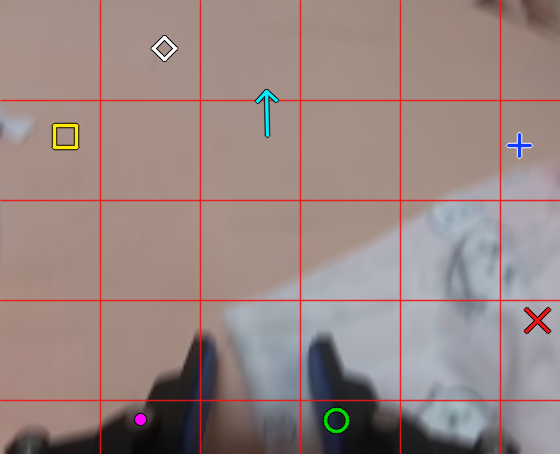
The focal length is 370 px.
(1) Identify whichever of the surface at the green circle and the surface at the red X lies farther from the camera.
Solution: the surface at the red X
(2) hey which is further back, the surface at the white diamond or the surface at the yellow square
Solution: the surface at the white diamond
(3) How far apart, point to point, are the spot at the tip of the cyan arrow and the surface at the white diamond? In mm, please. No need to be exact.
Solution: 102 millimetres
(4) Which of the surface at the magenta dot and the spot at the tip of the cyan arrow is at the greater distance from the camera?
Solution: the spot at the tip of the cyan arrow
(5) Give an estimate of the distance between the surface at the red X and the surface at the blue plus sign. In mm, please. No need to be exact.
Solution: 159 millimetres
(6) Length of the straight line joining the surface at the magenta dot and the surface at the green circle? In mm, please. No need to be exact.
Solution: 45 millimetres
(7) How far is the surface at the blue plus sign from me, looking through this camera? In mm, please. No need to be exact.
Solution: 238 millimetres
